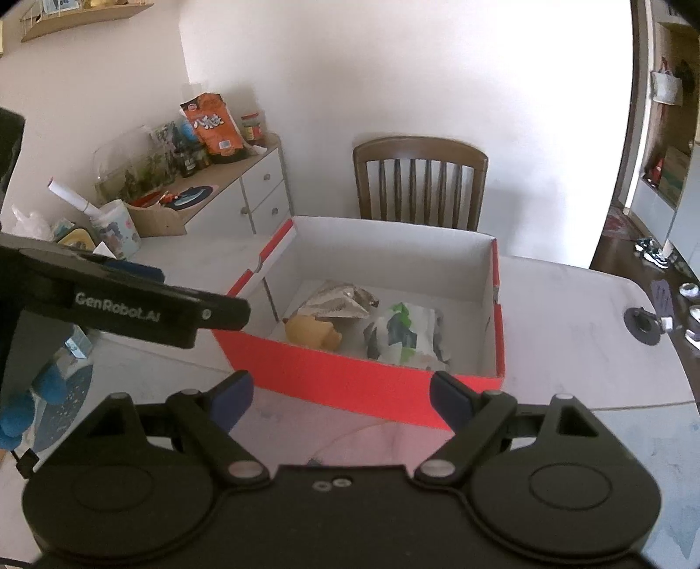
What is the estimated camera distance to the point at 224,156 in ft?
3.136

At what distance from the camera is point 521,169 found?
3.128ft

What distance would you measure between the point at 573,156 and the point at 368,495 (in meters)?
1.251

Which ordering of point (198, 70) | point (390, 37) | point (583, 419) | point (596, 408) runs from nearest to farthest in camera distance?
point (583, 419) → point (596, 408) → point (390, 37) → point (198, 70)

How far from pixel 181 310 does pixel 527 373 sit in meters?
0.374

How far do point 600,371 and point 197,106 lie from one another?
117.5cm

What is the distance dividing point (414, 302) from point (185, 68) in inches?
48.70

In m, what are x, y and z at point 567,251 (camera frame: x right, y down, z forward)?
(0.923, -0.194, 1.102)

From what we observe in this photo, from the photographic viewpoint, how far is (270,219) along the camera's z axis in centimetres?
111.4

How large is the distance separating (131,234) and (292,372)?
60.1cm

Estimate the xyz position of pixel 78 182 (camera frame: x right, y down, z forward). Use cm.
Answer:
(-70.0, -30.9, 61.2)

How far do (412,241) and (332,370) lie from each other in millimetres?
210

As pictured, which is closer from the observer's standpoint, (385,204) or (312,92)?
(312,92)

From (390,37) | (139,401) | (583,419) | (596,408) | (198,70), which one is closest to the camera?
(583,419)

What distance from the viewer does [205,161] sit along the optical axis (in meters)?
0.972

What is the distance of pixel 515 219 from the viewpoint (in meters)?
1.087

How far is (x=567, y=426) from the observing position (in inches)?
2.85

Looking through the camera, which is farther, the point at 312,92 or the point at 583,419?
the point at 312,92

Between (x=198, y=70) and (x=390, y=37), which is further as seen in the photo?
(x=198, y=70)

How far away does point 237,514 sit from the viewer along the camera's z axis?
0.044m

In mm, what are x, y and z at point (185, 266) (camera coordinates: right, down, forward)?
(-306, -64, 583)

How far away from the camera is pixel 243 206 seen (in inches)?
36.35

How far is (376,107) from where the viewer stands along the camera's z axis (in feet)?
3.108
